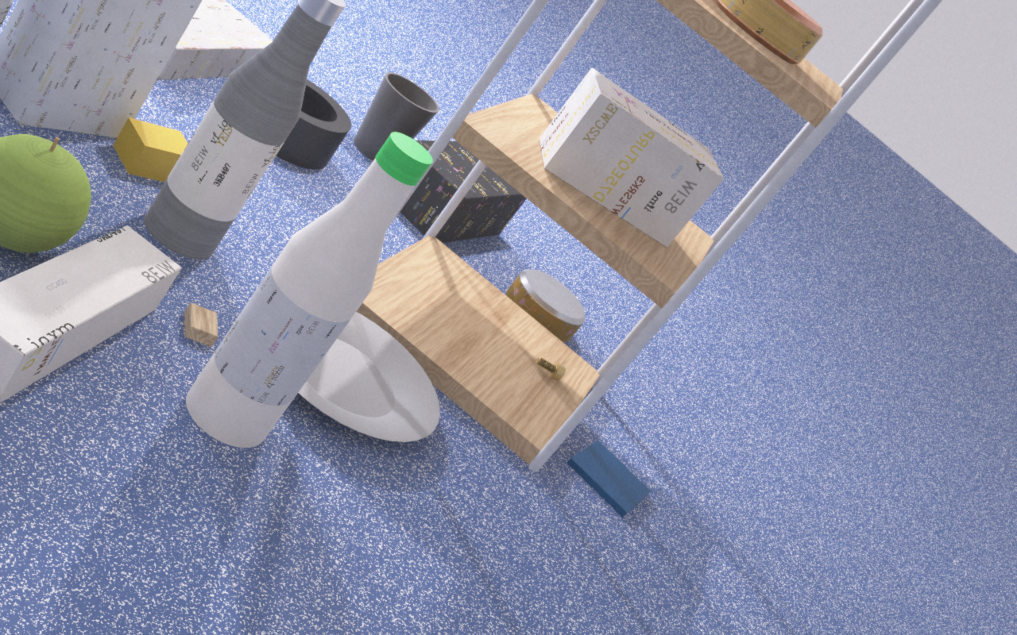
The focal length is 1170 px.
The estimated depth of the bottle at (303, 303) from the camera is 28.4 inches.
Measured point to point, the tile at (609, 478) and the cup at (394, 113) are 19.0 inches apart.
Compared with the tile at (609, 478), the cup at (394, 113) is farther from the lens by 9.1 inches.
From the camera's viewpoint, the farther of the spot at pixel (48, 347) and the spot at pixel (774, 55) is the spot at pixel (774, 55).
